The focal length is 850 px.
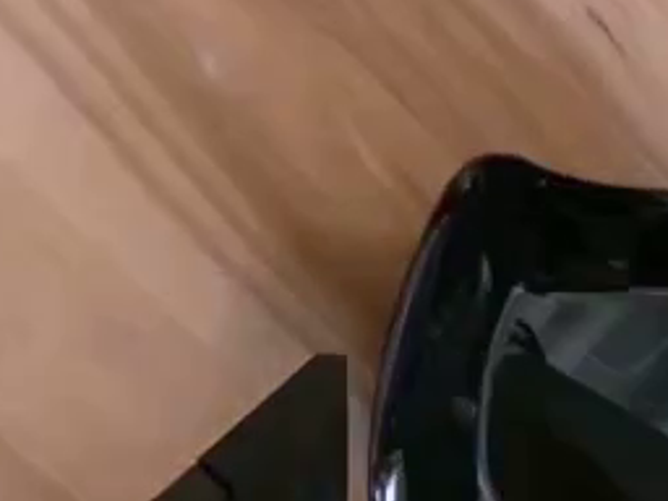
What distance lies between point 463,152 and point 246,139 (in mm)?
35

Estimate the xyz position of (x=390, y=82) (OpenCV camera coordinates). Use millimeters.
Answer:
(9, -27, 133)

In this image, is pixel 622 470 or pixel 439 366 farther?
pixel 439 366

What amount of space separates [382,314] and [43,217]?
5.8 centimetres

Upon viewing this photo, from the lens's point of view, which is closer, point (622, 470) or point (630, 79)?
point (622, 470)

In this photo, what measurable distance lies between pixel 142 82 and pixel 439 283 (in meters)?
0.056

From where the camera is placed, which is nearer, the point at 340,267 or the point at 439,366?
the point at 439,366

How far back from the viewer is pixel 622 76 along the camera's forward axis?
0.439ft

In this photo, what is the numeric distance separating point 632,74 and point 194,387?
90 mm

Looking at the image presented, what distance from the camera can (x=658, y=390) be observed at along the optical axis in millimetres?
131

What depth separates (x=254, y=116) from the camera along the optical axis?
5.30 inches

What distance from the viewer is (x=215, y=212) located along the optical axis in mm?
139

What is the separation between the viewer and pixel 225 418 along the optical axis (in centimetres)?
15.0

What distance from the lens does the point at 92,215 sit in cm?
13.9

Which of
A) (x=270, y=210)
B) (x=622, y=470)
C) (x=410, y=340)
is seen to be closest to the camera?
(x=622, y=470)

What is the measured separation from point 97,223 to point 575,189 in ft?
0.248

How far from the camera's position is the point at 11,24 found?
0.130 m

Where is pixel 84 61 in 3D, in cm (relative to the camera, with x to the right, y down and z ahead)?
(-3.8, -2.9, 13.2)

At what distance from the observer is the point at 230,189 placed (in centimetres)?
13.8

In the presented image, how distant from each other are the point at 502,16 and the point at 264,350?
2.66 inches

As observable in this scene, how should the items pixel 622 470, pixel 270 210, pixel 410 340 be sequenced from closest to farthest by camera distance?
pixel 622 470 < pixel 410 340 < pixel 270 210

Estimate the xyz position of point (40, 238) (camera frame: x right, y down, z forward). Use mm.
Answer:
(-48, -2, 140)

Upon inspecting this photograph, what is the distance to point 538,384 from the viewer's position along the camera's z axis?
9.4 centimetres
